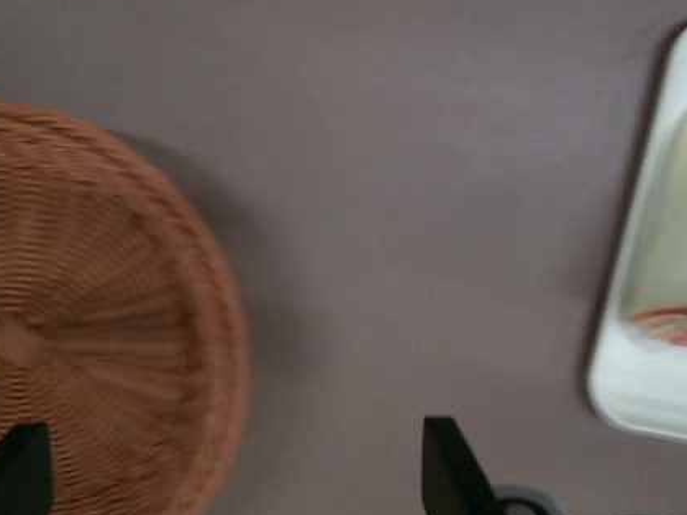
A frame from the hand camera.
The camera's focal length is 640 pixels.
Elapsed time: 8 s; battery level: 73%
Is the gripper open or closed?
The gripper is open.

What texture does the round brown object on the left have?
A woven, wicker-like texture

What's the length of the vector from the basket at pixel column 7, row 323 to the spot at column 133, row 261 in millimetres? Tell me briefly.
I'd say 93 millimeters.

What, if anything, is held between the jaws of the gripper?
Nothing

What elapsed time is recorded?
The recorded elapsed time is 8 seconds.

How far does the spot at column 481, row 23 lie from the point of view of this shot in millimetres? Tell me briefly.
About 388 millimeters.

